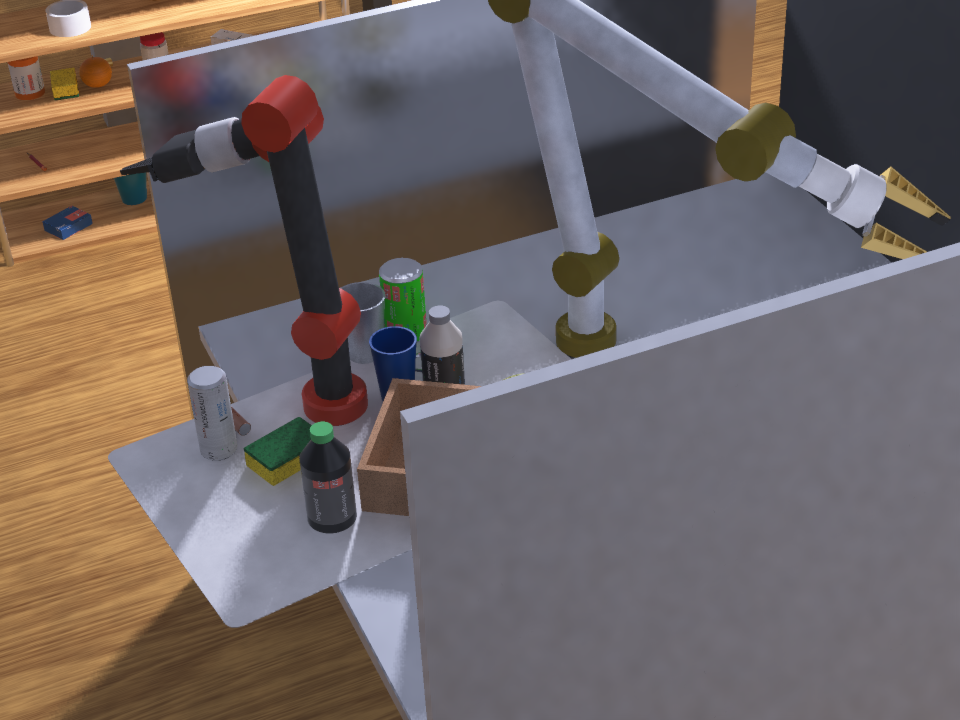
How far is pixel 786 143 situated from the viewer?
2027mm

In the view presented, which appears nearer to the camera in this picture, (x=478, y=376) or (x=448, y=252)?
(x=478, y=376)

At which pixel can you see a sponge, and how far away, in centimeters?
[279,451], 232.7 centimeters

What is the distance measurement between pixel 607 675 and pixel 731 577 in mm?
179

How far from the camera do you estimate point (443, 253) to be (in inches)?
115.23

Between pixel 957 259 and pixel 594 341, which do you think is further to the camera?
pixel 594 341

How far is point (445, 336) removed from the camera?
7.840 ft

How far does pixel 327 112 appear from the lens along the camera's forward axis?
2.678 meters

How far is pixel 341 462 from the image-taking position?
218.3 cm

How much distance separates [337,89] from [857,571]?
1.172 meters

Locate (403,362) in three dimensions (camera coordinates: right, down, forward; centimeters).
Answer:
(-10.9, 0.4, 239.5)

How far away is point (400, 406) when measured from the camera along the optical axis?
2398 millimetres

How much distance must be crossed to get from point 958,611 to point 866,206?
0.528 m

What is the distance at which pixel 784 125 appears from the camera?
2033 millimetres

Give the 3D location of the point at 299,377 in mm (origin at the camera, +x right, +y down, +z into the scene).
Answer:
(-271, 26, 2517)

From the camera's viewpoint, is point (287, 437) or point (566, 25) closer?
point (566, 25)

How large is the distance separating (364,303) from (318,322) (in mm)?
235

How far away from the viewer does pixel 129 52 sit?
14.248ft
